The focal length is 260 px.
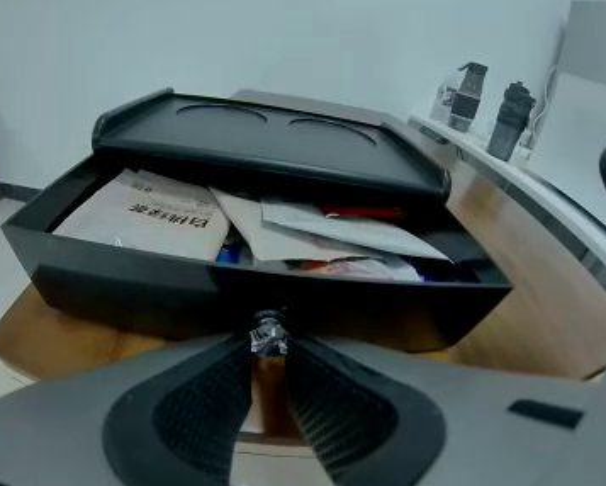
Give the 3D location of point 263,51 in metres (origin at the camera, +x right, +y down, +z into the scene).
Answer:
(-0.119, -0.662, 0.737)

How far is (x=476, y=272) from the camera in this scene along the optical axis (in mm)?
145

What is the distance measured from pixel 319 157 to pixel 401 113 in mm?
952

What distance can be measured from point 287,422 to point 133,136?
18.0 centimetres

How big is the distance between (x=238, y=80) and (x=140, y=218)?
2.948 feet

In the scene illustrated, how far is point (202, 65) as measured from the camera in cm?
74.3

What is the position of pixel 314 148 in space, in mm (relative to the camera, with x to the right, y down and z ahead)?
(9, -59, 156)

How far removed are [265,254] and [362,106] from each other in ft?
3.12

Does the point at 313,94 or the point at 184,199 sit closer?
the point at 184,199

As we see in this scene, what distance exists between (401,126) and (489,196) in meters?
0.44

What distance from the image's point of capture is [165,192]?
0.456 ft

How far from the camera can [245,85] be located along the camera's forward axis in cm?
80.7

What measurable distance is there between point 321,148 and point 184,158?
0.282 ft

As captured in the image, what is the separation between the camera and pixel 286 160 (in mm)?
144

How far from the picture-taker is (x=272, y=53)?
2.439 feet

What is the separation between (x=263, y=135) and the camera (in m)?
0.16

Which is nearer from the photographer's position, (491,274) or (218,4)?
(491,274)

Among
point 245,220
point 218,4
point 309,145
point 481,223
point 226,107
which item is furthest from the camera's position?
point 218,4

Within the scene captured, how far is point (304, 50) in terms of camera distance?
2.442ft

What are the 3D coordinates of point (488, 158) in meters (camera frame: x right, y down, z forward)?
(0.466, -0.192, 0.561)

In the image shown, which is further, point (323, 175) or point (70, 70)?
point (70, 70)

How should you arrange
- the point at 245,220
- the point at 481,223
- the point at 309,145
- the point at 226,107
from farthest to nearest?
1. the point at 481,223
2. the point at 226,107
3. the point at 309,145
4. the point at 245,220

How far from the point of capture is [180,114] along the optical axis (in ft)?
0.57
